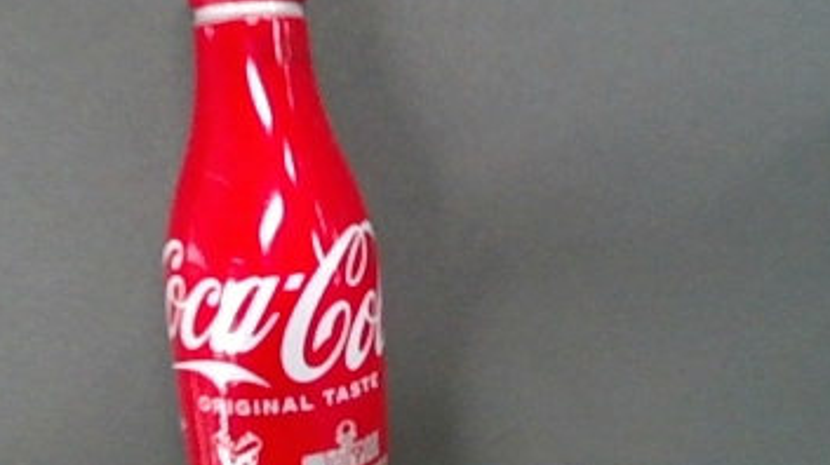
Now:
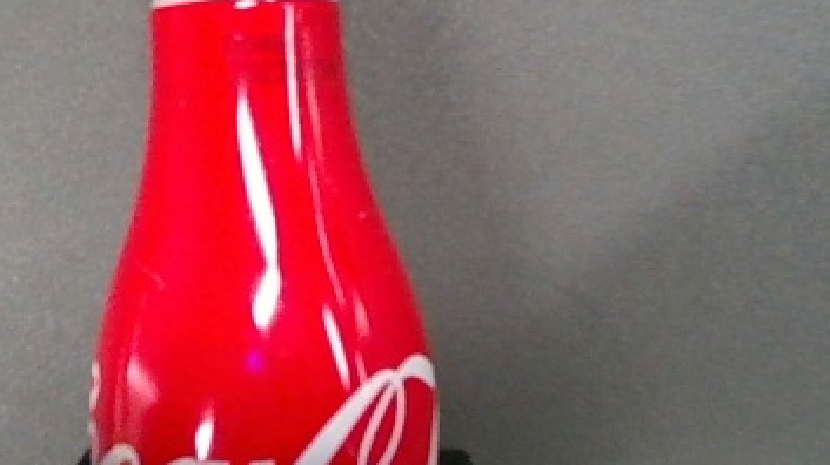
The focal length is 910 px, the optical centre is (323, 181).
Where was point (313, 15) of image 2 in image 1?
[293, 27]
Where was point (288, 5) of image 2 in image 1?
[277, 21]
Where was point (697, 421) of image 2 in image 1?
[534, 303]
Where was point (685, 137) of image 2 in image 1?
[531, 116]
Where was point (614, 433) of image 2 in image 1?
[480, 309]
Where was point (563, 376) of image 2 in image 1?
[448, 270]
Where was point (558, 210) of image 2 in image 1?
[448, 160]
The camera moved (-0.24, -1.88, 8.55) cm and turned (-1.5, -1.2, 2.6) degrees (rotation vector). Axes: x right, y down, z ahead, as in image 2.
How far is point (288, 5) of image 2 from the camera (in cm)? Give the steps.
In image 1: (277, 21)
Lens distortion: small
With the camera's turn undone = (277, 21) rotated by (1.5, 1.2, -2.6) degrees = (288, -2)
Shift in y = -2 − 5 = -7 px, too small to triangulate
Depth ≈ 11.8 cm
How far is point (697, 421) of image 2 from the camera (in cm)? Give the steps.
In image 1: (534, 303)
Lens distortion: small
With the camera's turn undone = (534, 303) rotated by (1.5, 1.2, -2.6) degrees = (558, 269)
Shift in y = 269 − 421 = -152 px
Pixels from centre = 269 − 181 = 88 px
Depth = (focal length × move down − pixels from centre × move ahead) ÷ shift = (910 × (-1.88) − 88 × 8.55) ÷ (-152) = (-1710.8 − 752.4) ÷ (-152) = -2463.2 ÷ (-152) = 16.2 cm
